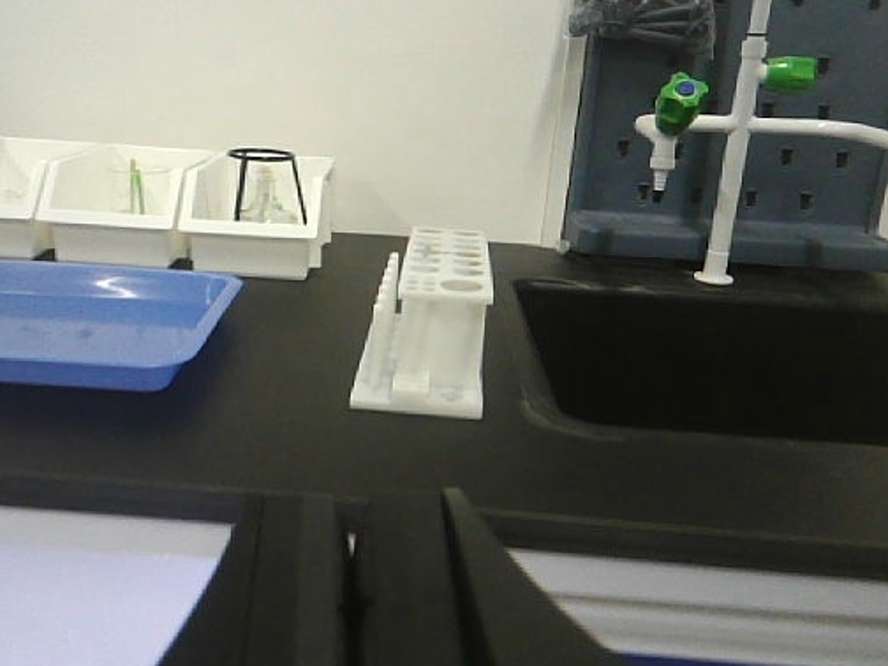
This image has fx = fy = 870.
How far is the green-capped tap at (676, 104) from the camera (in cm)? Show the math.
Actual span: about 4.1 cm
Endpoints: (658, 95), (697, 115)
Span in pixels = sqrt((697 - 658)^2 + (115 - 95)^2) = 44 px
Distance = focal length * actual span / span in pixels = 870 * 4.1 / 44 = 81.1 cm
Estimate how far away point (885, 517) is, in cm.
54.4
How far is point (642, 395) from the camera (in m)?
1.04
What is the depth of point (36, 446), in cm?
58.3
